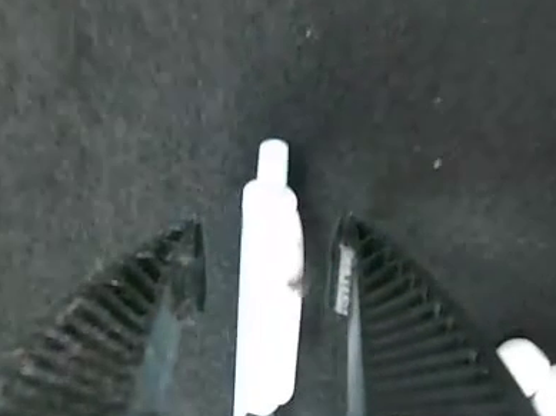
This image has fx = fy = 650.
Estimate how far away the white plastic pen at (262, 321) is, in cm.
12.8
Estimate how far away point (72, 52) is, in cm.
12.8
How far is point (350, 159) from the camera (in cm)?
13.5
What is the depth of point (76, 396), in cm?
8.7
